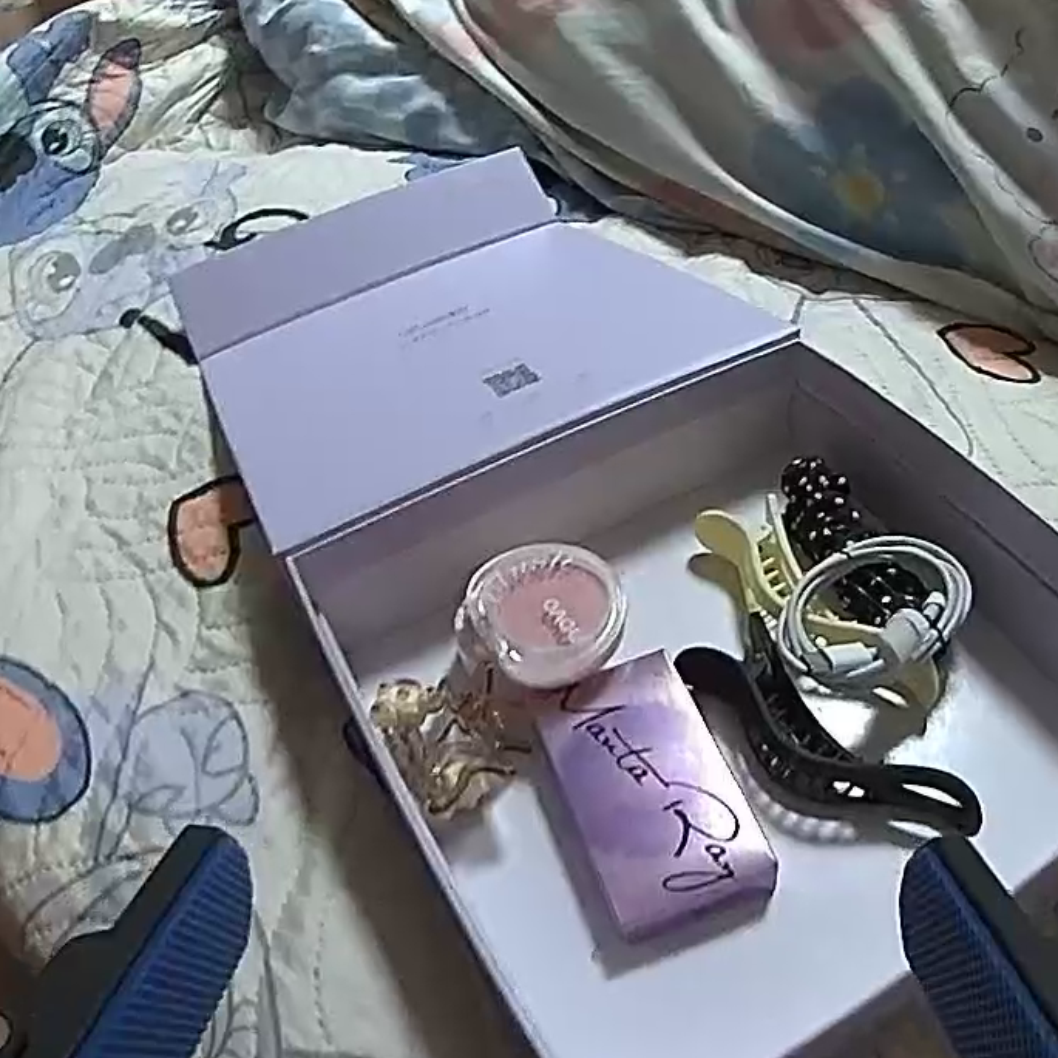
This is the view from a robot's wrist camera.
Input: Not the length, the width: how wide is the purple case at (652, 794)?
[A] 5.0 cm [B] 2.3 cm [C] 11.0 cm
Output: [A] 5.0 cm
Input: How about the pink round compact, does it exceed 3 cm across?
[A] Yes [B] No
Output: [A] Yes
Input: How far away does the purple case at (652, 794) sit from the point where this was shot?
[A] 28.0 cm [B] 60.7 cm
Output: [A] 28.0 cm
Input: In terms of depth, which comes first from the camera: the lilac box at (447, 376) or the pink round compact?
[A] the pink round compact [B] the lilac box
Output: [A] the pink round compact
